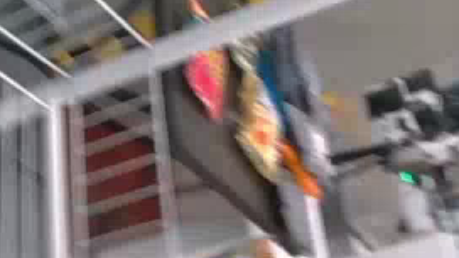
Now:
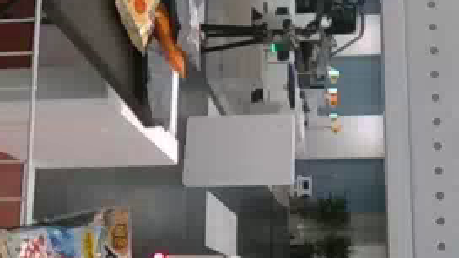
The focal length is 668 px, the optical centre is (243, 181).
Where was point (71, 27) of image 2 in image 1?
[198, 165]
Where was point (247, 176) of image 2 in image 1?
out of view
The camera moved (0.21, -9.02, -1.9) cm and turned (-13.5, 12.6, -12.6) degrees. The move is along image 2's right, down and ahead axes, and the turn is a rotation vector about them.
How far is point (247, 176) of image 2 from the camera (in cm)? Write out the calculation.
Match in image 1: out of view, so can't triangulate
Estimated depth ≈ 528.4 cm
